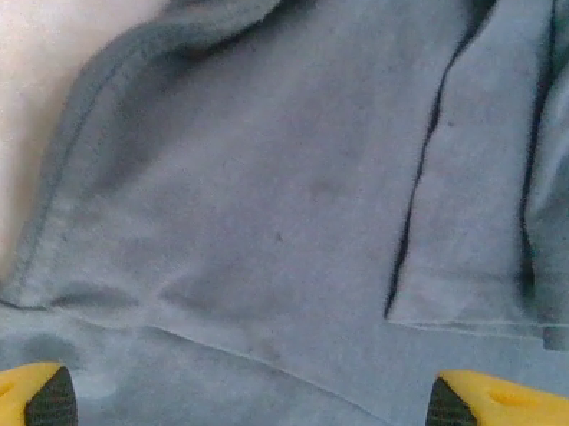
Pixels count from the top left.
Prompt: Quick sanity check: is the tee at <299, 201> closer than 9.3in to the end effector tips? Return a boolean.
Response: True

